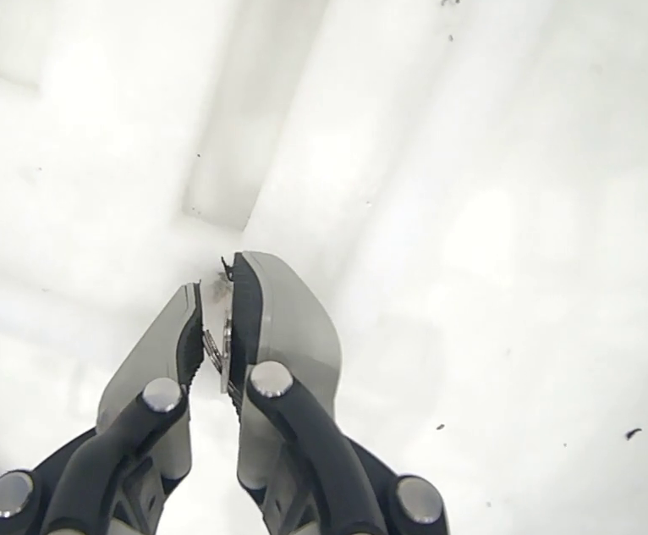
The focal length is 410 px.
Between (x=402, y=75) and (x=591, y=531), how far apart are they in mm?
265

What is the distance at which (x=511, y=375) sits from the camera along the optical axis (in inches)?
7.71

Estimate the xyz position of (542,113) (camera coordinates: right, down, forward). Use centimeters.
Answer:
(7.4, -5.3, 15.6)

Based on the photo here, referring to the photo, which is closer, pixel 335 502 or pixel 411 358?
pixel 335 502

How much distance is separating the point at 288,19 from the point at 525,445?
213 mm

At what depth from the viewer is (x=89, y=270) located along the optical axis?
0.126 metres

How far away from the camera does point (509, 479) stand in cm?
21.9

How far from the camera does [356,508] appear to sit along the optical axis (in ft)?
0.210

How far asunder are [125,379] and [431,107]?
10.8 centimetres

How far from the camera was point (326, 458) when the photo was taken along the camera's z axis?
2.74 inches

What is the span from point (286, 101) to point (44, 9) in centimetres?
7.5

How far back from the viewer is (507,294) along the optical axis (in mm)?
181

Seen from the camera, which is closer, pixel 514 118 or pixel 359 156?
pixel 359 156

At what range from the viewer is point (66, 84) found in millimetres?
108

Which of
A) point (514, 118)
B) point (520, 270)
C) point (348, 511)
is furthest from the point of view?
point (520, 270)

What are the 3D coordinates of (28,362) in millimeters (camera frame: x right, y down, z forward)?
(-146, 47, 172)

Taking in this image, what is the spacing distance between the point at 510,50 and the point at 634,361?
153 millimetres

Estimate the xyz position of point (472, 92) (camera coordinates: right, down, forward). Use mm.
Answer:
(40, -48, 122)

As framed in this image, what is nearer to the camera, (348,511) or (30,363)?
(348,511)

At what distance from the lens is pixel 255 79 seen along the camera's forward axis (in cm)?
11.6

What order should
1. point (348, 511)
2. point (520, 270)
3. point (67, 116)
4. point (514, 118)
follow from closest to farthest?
1. point (348, 511)
2. point (67, 116)
3. point (514, 118)
4. point (520, 270)

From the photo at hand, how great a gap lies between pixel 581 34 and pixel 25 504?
0.656ft

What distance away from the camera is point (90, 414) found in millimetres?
185
